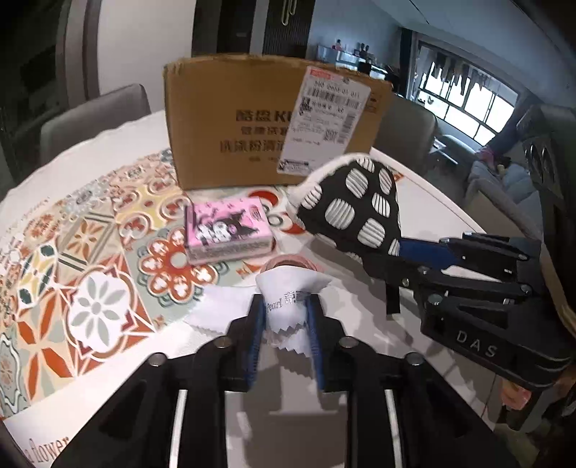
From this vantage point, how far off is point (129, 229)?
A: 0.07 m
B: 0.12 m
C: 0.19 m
C: 0.19 m
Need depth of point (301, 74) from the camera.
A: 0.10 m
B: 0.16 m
B: 0.16 m
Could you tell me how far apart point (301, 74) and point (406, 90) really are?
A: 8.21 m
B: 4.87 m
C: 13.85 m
B: 4.87 m
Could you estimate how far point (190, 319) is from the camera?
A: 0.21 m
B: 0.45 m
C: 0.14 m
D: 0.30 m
C: 0.14 m
